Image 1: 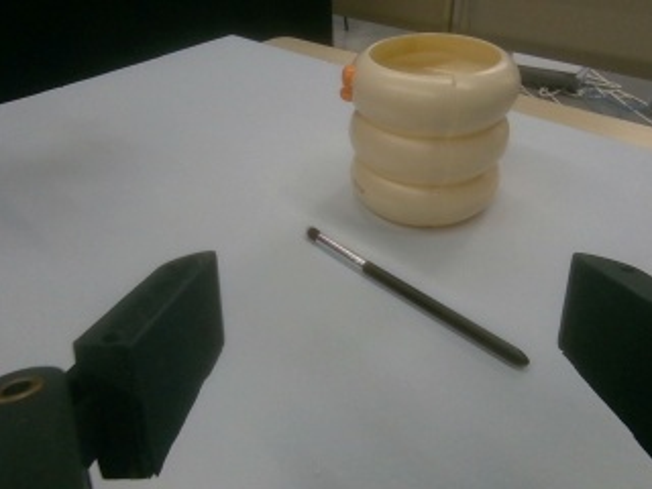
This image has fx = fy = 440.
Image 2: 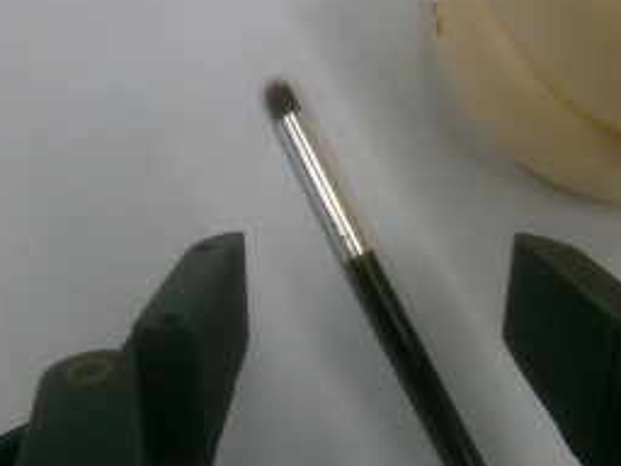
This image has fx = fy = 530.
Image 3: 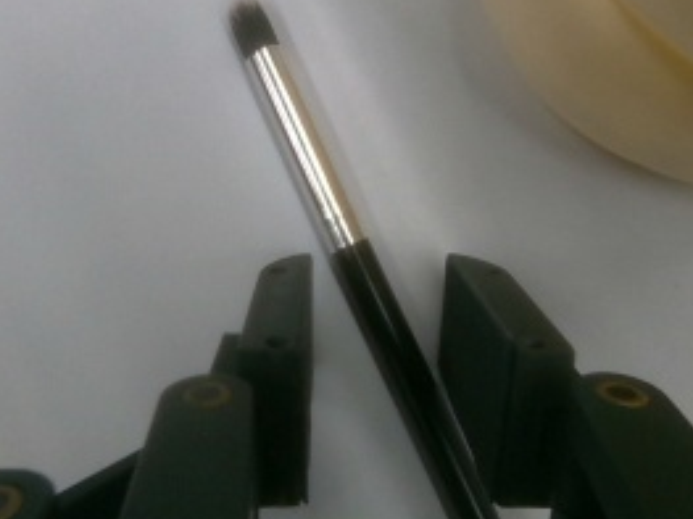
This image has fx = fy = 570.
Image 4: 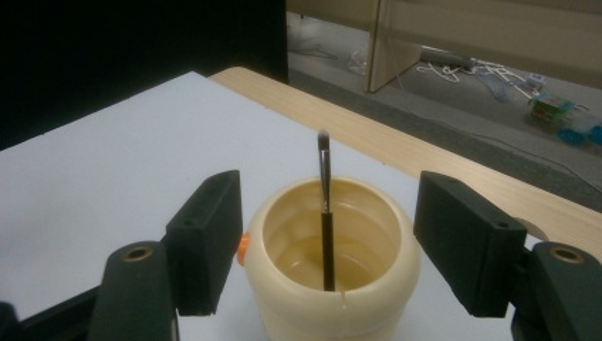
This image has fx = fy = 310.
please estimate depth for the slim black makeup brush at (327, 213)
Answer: about 8.0 inches
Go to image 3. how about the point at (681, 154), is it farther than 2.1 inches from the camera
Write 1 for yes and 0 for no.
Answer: 1
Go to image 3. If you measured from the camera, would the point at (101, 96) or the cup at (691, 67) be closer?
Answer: the cup at (691, 67)
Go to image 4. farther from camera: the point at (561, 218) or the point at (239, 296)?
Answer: the point at (561, 218)
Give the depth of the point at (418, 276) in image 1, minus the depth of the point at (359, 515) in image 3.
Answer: 5.8 inches
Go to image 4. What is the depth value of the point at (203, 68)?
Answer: about 39.7 inches
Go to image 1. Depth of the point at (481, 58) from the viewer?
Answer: about 11.1 inches
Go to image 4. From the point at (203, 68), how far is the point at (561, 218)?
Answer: about 38.6 inches
